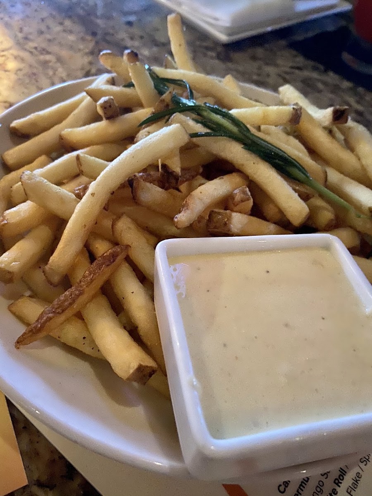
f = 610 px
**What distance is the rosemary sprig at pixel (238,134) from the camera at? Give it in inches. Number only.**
10.1

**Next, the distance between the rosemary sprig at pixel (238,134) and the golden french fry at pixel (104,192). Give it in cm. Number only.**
6.5

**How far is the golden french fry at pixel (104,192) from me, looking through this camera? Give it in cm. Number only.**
22.9

